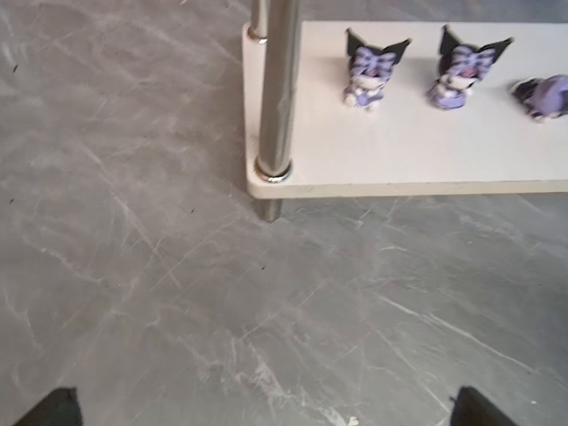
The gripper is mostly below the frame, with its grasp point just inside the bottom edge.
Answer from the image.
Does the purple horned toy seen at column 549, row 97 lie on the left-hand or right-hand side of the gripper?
right
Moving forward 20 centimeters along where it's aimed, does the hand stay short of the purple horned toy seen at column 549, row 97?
yes
